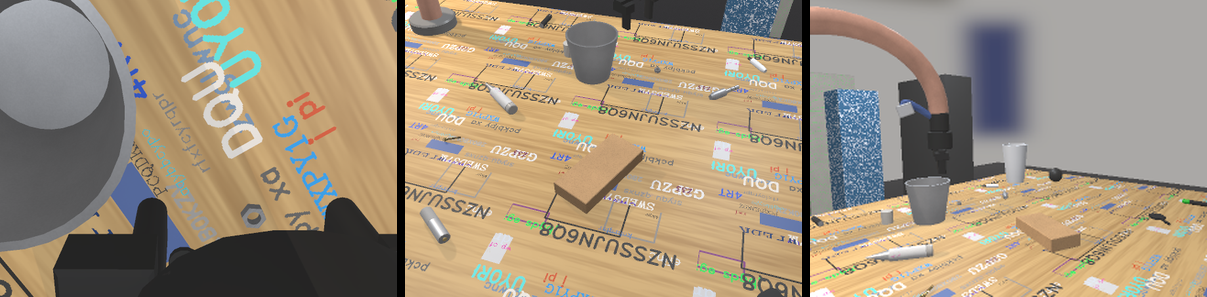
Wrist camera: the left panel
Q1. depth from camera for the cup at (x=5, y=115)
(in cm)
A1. It's roughly 19.7 centimeters from the lens.

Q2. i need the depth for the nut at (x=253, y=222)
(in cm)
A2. The camera is 22.3 centimeters from the nut at (x=253, y=222).

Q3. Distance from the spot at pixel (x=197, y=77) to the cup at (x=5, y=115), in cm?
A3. ~8.2 centimeters

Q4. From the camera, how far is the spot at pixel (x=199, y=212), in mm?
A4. The camera is 223 millimeters from the spot at pixel (x=199, y=212).

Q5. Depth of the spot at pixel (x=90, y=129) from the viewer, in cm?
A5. 18.5 centimeters.

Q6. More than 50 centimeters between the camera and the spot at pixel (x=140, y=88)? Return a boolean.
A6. false

